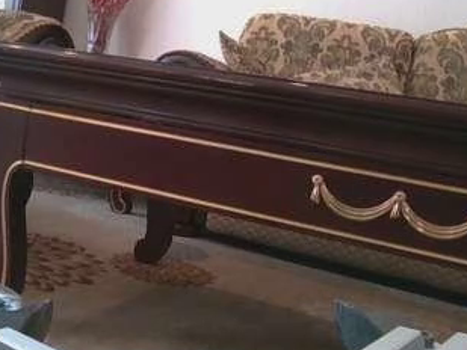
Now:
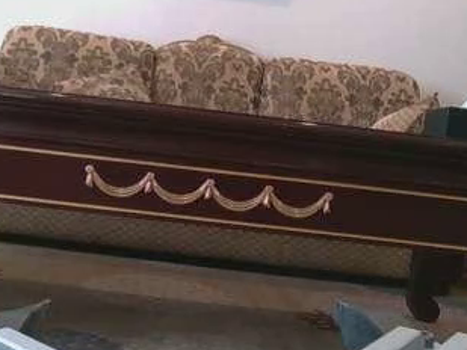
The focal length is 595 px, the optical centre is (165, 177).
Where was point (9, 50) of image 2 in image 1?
[248, 39]
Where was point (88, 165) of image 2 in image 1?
[315, 174]
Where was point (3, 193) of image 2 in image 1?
[215, 202]
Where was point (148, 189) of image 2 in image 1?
[397, 213]
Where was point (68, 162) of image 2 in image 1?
[291, 168]
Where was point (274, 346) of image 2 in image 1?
out of view
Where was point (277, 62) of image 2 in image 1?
out of view
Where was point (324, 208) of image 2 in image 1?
out of view
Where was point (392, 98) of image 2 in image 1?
out of view
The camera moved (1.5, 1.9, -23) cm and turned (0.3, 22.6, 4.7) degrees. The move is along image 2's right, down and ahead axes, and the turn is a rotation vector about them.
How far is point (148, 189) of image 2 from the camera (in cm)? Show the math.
Match in image 1: (397, 213)
Lens distortion: small
Without the rotation = (397, 213) rotated by (-0.3, -22.6, -4.7) degrees = (154, 205)
Shift in y = 205 - 189 = 16 px
Pixels from centre = 205 - 177 = 28 px
Depth = (focal length · move down - pixels from centre · move ahead) / shift = (595 · 1.9 - 28 · (-23)) / 16 = (1130.5 - (-644)) / 16 = 1774.5 / 16 = 110.9 cm
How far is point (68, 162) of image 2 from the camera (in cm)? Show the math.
Match in image 1: (291, 168)
Lens distortion: small
Without the rotation = (291, 168) rotated by (-0.3, -22.6, -4.7) degrees = (52, 171)
Shift in x = 52 - 68 = -16 px
Pixels from centre = 52 - 165 = -113 px
Depth = (focal length · move right - pixels from centre · move ahead) / shift = (595 · 1.5 - (-113) · (-23)) / (-16) = (892.5 - 2599) / (-16) = -1706.5 / (-16) = 106.7 cm
